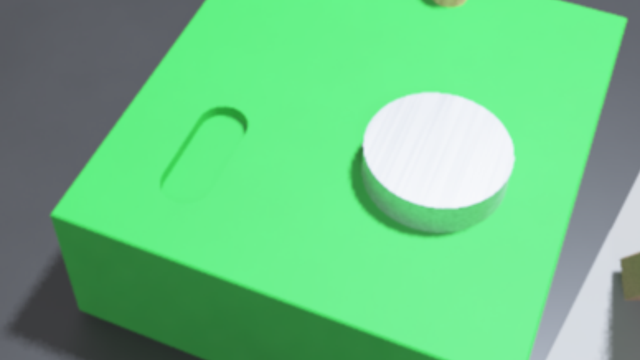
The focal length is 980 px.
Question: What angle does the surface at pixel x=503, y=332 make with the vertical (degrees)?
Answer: 90

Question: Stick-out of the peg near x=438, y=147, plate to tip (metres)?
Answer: 0.011

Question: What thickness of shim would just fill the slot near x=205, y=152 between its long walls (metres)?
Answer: 0.015

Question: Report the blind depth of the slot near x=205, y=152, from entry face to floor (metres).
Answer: 0.004

